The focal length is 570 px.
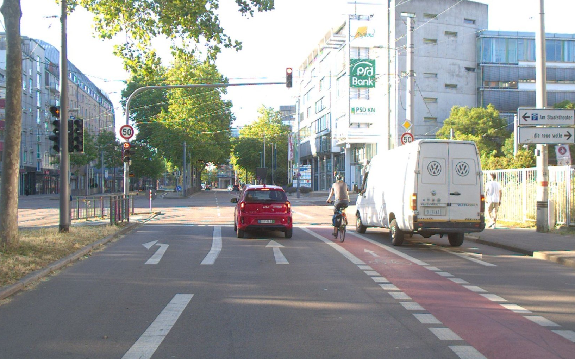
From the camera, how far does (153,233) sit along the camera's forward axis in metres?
17.7

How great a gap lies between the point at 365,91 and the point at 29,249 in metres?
70.6

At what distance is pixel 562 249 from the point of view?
43.7 ft

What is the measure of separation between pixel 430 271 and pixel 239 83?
15.9m

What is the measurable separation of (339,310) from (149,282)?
328cm

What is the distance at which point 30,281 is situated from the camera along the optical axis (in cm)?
835

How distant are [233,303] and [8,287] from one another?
10.5ft

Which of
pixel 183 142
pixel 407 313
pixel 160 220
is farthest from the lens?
pixel 183 142

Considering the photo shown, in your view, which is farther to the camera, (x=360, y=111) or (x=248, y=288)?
(x=360, y=111)

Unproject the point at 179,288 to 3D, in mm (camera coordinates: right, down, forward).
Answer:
(-1599, 1530, 8368)

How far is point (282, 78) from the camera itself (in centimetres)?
2817

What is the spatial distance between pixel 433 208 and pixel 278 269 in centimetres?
512

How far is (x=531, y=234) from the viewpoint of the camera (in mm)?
16754

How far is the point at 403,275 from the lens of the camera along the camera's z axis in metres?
9.76

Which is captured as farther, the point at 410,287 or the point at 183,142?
the point at 183,142

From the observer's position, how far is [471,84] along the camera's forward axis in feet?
255

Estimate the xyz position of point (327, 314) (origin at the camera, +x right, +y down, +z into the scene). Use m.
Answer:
(0.48, 1.53, 6.74)

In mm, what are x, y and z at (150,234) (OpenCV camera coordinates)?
(-4187, 1607, 17448)

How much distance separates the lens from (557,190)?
741 inches

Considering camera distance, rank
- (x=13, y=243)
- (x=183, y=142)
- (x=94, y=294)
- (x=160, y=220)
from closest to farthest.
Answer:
(x=94, y=294), (x=13, y=243), (x=160, y=220), (x=183, y=142)

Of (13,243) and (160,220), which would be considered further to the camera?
(160,220)

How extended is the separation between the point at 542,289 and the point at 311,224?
14115 mm

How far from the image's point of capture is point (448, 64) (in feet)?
249
